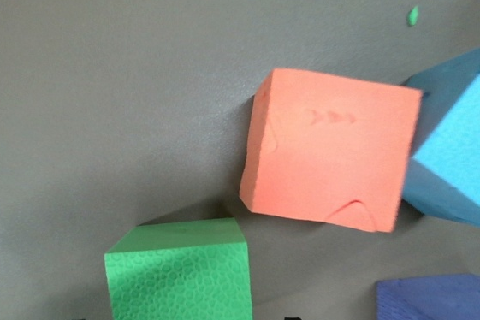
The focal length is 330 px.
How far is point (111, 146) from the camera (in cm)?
19.0
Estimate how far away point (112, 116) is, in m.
0.188
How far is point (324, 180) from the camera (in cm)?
13.8
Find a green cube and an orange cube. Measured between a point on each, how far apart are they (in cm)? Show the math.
Green cube: at (182, 310), depth ≈ 13.9 cm
Orange cube: at (328, 151), depth ≈ 13.7 cm
Offset in the image plane ≈ 9.0 cm
Depth offset = 13.9 − 13.7 = 0.2 cm
Straight-line distance = √(offset in the image plane² + depth offset²) = √(9.0² + 0.2²) = 9.0 cm
